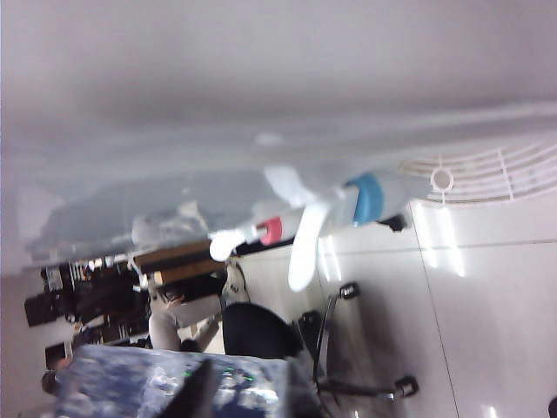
[INFO] depth order the spot at column 318, row 76 vs the spot at column 444, row 243 - farther: spot at column 444, row 243
[INFO] depth order the spot at column 417, row 185 vs the spot at column 350, row 394 - farther: spot at column 350, row 394
[INFO] the spot at column 466, row 246 range from camera (cm): 101.0
[INFO] the spot at column 498, row 397 z distance from camera (cm): 98.4
